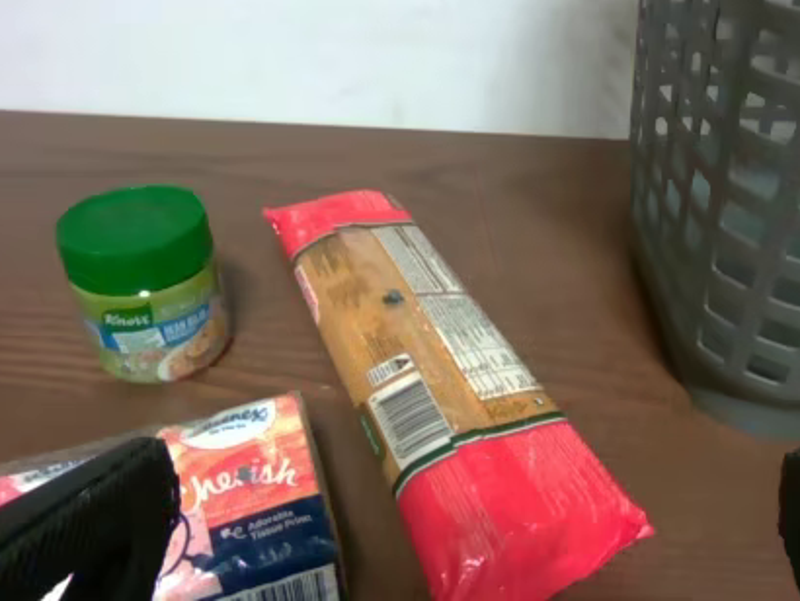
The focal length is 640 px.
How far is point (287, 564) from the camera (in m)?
0.201
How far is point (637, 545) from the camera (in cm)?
26.4
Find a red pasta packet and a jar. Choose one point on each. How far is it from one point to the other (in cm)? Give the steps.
Red pasta packet: pixel (520, 512), depth ≈ 23.9 cm
Jar: pixel (133, 231), depth ≈ 29.0 cm
Gap across the image ≈ 20.5 cm
Depth gap = 29.0 - 23.9 = 5.1 cm
Straight-line distance = √(gap across the image² + depth gap²) = √(20.5² + 5.1²) = 21.1 cm
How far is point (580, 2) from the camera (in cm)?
55.3
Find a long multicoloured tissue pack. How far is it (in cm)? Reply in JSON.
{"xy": [254, 545], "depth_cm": 20.1}
